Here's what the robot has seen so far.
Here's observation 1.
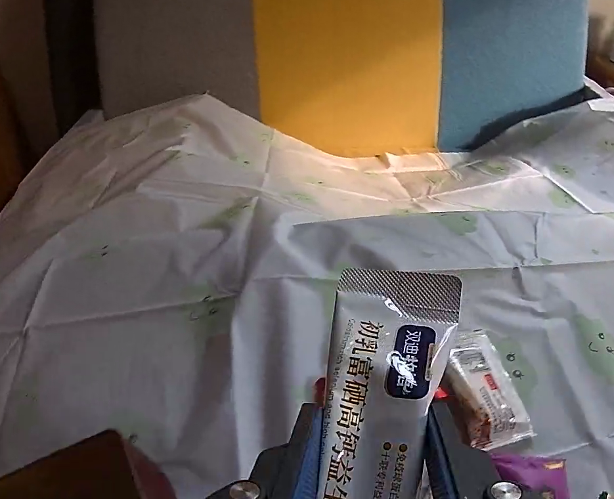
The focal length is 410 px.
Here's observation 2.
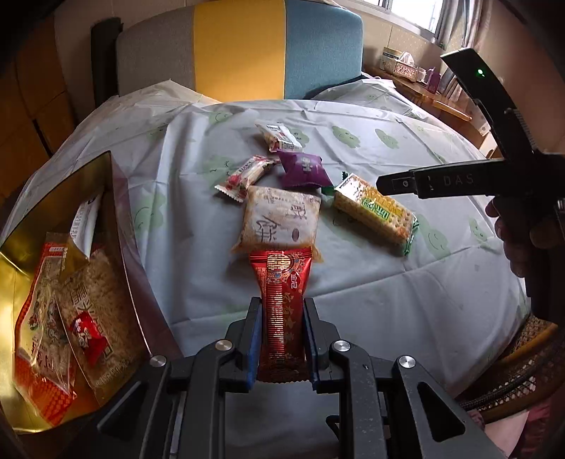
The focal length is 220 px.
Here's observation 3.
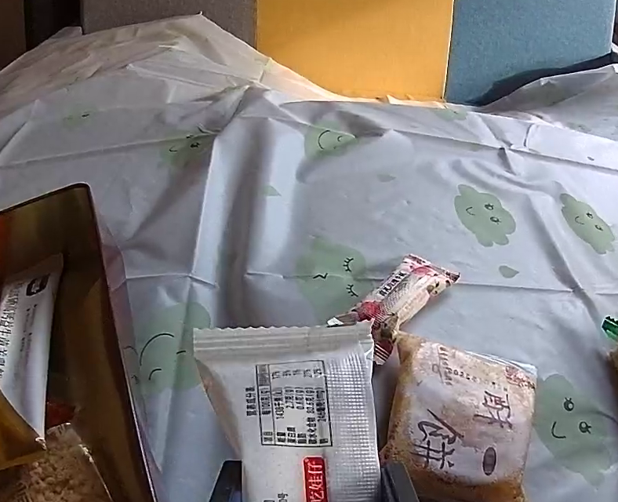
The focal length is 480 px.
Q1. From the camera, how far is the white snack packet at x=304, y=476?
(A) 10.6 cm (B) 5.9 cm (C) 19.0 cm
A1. (A) 10.6 cm

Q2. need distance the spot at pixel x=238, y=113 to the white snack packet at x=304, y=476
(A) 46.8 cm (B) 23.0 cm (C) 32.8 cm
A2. (C) 32.8 cm

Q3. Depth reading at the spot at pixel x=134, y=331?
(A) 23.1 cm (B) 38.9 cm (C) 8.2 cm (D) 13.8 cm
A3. (A) 23.1 cm

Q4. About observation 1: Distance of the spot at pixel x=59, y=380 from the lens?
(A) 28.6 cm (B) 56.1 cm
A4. (A) 28.6 cm

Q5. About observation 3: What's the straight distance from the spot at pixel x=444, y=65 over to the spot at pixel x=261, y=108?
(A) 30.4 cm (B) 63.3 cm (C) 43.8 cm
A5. (B) 63.3 cm

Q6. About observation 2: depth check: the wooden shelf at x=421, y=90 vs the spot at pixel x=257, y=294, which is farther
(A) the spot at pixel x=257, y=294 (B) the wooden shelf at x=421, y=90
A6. (B) the wooden shelf at x=421, y=90

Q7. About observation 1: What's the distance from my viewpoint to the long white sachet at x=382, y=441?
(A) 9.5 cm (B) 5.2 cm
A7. (A) 9.5 cm

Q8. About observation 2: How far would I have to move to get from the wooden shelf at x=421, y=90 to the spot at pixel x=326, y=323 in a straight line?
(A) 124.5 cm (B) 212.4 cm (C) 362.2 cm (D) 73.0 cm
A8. (A) 124.5 cm

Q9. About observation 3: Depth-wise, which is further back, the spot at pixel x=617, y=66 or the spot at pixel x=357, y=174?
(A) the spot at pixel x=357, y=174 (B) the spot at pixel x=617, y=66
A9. (B) the spot at pixel x=617, y=66

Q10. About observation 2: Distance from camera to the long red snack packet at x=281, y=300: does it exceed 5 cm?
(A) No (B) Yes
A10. (B) Yes

